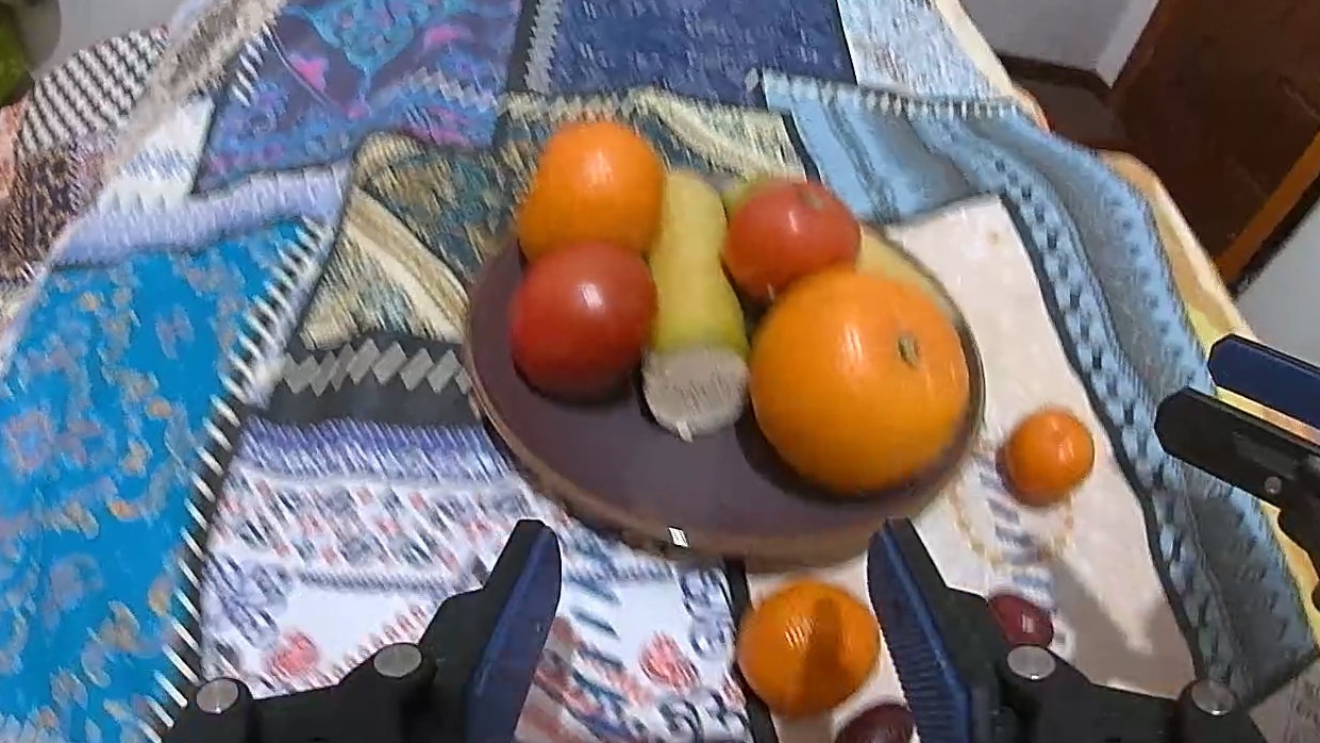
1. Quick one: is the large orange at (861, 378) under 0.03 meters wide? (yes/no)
No.
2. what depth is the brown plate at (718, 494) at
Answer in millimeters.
194 millimeters from the camera.
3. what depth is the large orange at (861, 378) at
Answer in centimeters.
About 17.3 centimeters.
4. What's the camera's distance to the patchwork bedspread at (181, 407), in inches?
Looks like 7.3 inches.
